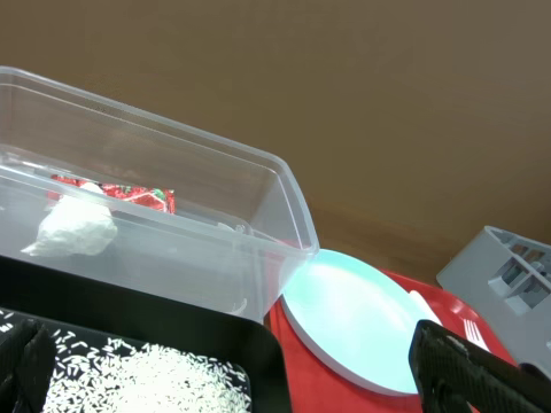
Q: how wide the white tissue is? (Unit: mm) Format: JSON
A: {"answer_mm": 53}
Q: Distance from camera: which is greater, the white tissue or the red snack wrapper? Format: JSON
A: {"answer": "red snack wrapper"}
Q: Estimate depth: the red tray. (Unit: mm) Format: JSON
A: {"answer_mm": 300}
